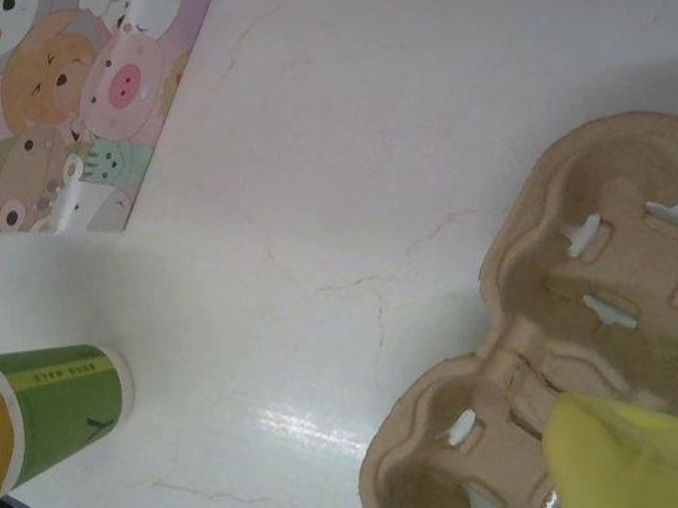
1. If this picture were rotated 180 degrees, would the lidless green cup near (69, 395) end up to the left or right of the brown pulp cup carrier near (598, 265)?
right
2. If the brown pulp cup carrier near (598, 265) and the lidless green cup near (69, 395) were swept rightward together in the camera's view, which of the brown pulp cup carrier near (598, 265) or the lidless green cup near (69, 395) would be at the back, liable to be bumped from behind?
the lidless green cup
